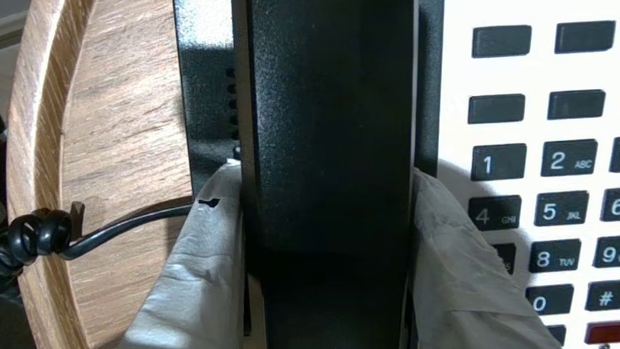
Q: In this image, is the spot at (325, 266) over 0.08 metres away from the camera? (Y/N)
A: Y
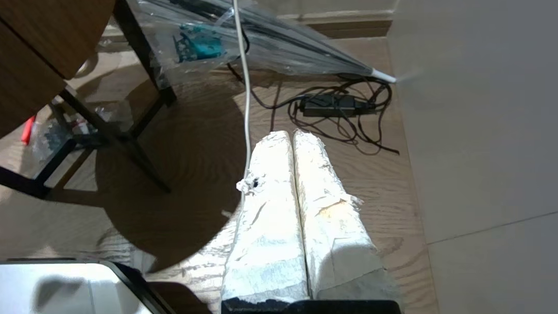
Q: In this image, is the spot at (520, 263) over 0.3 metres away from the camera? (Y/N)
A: Y
